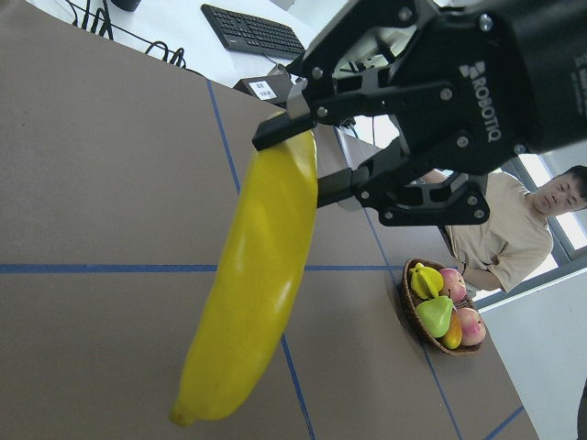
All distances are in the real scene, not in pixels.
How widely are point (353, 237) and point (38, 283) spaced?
0.63 metres

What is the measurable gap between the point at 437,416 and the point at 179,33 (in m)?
1.01

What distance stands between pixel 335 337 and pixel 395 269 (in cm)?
32.9

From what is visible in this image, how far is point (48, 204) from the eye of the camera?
0.48 metres

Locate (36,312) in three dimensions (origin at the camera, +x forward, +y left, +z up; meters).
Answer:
(0.419, 0.254, -0.089)

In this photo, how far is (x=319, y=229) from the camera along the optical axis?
84.5 centimetres

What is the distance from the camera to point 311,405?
0.61 metres

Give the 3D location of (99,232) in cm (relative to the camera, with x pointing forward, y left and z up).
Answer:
(50.9, 23.2, -1.3)

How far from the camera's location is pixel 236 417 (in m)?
0.52

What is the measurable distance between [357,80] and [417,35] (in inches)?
1.67

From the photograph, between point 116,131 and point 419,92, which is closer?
point 419,92

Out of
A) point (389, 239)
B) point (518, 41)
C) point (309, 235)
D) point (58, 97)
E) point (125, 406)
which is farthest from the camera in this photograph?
point (389, 239)

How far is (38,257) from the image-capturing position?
17.57 inches

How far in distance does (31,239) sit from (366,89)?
39.9 cm

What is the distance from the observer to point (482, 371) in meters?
1.04

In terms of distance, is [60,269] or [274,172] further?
[60,269]

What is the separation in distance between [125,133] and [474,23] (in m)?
0.53

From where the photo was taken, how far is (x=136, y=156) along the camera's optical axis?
606 mm

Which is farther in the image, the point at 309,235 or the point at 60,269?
the point at 60,269

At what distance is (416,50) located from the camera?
7.87 inches

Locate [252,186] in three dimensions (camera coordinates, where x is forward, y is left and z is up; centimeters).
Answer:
(22.8, 2.2, 1.9)

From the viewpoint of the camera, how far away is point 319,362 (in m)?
0.66

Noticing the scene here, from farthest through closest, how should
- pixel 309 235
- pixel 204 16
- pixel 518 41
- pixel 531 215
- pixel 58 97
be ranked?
pixel 531 215, pixel 204 16, pixel 58 97, pixel 309 235, pixel 518 41
